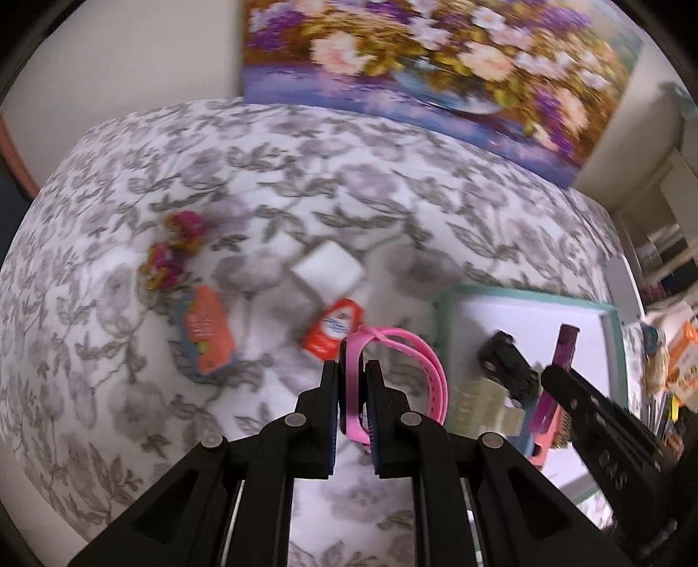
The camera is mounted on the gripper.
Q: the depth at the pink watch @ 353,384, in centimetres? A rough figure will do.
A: 11 cm from the camera.
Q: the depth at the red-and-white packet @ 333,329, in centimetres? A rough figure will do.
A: 19 cm from the camera.
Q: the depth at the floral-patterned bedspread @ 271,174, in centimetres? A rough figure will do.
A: 26 cm from the camera.
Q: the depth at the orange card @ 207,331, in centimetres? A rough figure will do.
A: 18 cm from the camera.
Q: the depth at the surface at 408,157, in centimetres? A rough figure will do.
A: 30 cm from the camera.
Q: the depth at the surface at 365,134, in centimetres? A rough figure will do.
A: 31 cm from the camera.
